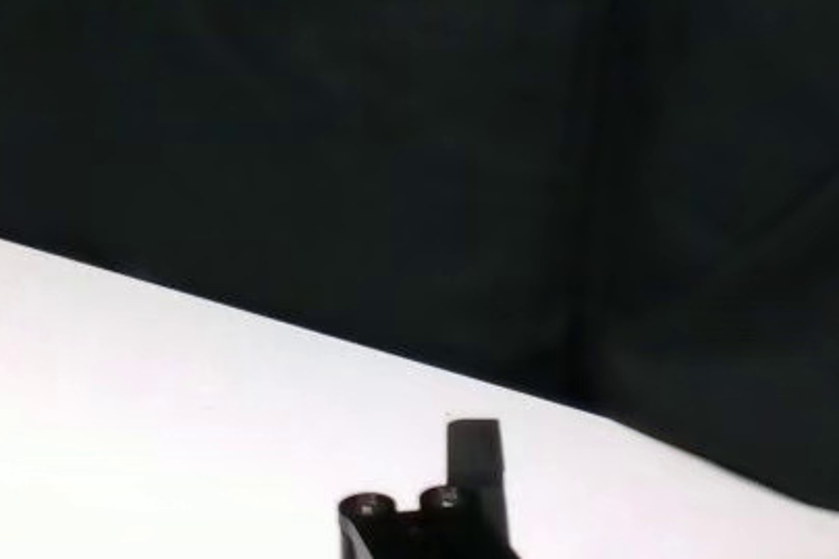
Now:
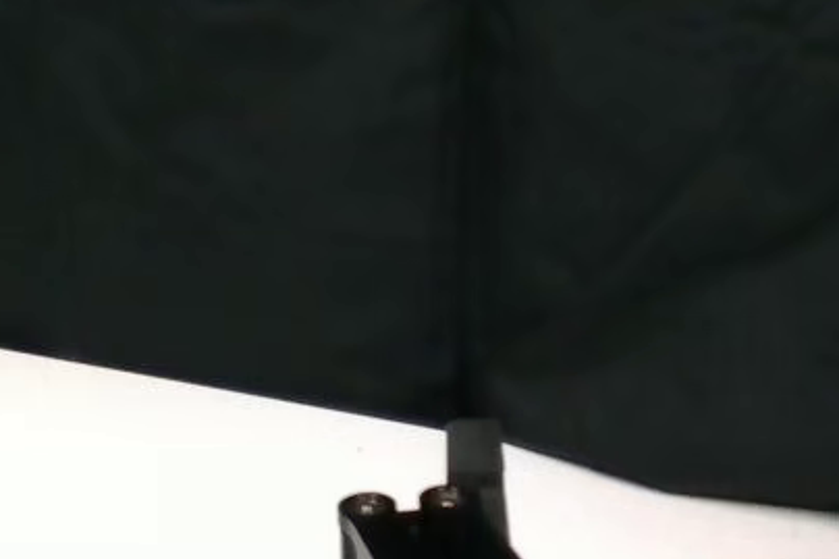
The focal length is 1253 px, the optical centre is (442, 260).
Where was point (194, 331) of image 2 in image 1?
[277, 263]
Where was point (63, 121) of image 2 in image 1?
[149, 14]
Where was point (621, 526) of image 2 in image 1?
[756, 543]
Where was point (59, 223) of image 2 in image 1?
[138, 129]
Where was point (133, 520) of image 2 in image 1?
[189, 479]
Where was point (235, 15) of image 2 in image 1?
out of view
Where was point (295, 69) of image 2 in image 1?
out of view
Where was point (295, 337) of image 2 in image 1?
[390, 281]
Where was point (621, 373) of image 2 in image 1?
[769, 360]
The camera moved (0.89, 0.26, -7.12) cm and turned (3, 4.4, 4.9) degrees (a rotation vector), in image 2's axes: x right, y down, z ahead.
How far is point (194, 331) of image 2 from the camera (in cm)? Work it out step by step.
Same point in image 1: (277, 263)
Lens distortion: small
Without the rotation = (277, 263) rotated by (-3, -4.4, -4.9) degrees = (181, 348)
Shift in y = 348 - 331 = 17 px
Pixels from centre = 348 - 260 = 88 px
Depth = (focal length * move down - pixels from centre * move ahead) / shift = (1253 * 0.26 - 88 * (-7.12)) / 17 = (325.78 - (-626.56)) / 17 = 952.34 / 17 = 56.0 cm
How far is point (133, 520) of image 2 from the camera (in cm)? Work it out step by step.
Same point in image 1: (189, 479)
Lens distortion: small
Without the rotation = (189, 479) rotated by (-3, -4.4, -4.9) degrees = (107, 578)
Shift in y = 578 - 520 = 58 px
Pixels from centre = 578 - 260 = 318 px
Depth = (focal length * move down - pixels from centre * move ahead) / shift = (1253 * 0.26 - 318 * (-7.12)) / 58 = (325.78 - (-2264.16)) / 58 = 2589.94 / 58 = 44.7 cm
